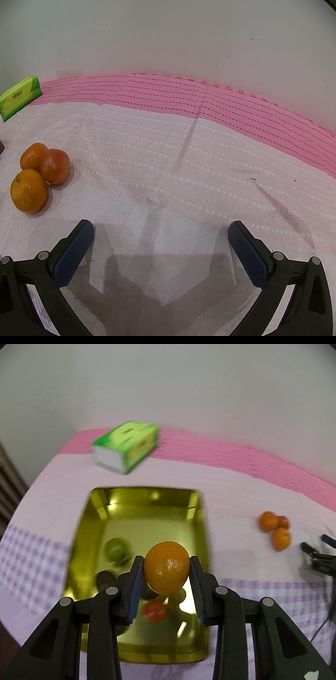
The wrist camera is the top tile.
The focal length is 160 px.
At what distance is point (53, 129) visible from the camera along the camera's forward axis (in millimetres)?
185

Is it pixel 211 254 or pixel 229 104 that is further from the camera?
pixel 229 104

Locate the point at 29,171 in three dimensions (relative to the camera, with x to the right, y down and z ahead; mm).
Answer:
(-124, 1, 103)

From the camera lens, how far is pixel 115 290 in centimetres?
7.9

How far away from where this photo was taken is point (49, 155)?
116 millimetres

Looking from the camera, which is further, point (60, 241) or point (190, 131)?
point (190, 131)

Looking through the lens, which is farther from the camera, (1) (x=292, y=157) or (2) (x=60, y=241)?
(1) (x=292, y=157)

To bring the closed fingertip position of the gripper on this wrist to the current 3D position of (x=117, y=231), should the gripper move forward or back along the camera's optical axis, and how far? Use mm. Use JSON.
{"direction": "back", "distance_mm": 20}

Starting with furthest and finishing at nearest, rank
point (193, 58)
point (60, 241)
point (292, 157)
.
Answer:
point (193, 58)
point (292, 157)
point (60, 241)

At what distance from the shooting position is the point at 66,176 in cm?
12.8

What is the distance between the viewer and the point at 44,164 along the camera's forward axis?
11.2cm

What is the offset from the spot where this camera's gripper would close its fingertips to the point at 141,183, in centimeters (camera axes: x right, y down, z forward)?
(-1.8, -2.9, 0.6)

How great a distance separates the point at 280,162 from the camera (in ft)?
0.53

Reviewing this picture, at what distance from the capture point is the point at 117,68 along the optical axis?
311 millimetres

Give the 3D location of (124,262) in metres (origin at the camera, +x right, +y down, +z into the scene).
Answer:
(-0.029, 0.065, 0.093)

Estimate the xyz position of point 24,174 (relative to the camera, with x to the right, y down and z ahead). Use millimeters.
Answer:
(-125, 4, 98)

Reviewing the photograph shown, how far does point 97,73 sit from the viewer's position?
1.081ft

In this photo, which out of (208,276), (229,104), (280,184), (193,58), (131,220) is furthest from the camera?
(193,58)

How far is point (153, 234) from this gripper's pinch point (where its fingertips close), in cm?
2.2

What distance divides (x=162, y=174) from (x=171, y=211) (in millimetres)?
36

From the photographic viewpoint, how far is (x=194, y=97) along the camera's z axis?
23.9 centimetres

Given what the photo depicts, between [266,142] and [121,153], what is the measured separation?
0.18 meters

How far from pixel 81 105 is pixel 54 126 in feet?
0.20

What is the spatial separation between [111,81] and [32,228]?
307mm

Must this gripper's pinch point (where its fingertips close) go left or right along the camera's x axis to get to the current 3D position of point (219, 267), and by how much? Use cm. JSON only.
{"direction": "right", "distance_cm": 4.3}

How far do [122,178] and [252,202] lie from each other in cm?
11.9

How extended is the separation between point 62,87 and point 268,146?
0.45 metres
